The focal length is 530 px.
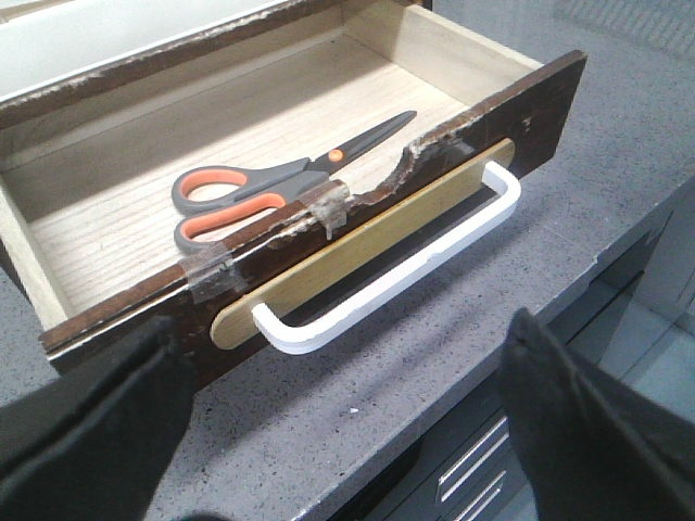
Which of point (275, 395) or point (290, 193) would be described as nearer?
point (290, 193)

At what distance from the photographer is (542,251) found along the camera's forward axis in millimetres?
448

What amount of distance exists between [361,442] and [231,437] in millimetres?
87

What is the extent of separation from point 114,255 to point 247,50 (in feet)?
0.682

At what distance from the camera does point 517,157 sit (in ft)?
1.072

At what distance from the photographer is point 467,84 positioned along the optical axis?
0.385 m

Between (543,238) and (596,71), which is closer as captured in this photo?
(543,238)

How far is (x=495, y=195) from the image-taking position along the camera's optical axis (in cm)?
32.0

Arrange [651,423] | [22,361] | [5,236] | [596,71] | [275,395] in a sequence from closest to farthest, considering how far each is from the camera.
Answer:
[651,423], [5,236], [275,395], [22,361], [596,71]

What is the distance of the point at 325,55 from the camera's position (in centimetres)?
45.6

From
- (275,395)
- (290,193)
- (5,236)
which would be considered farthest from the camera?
(275,395)

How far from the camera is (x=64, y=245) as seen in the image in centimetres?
32.2

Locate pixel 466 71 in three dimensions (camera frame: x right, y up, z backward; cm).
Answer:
(8.4, 11.8, -38.1)

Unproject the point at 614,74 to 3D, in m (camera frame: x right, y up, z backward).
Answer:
(0.309, 0.189, -0.625)

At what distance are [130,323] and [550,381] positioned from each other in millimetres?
164

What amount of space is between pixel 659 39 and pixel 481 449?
543mm

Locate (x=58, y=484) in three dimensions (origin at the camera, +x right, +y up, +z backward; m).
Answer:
(-0.038, -0.032, -0.070)

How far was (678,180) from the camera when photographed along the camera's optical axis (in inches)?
19.38

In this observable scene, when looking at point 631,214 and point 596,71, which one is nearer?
point 631,214

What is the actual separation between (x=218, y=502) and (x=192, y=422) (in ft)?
0.189

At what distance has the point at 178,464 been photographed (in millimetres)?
348

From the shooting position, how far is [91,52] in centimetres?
28.8

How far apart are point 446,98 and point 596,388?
34.9 centimetres
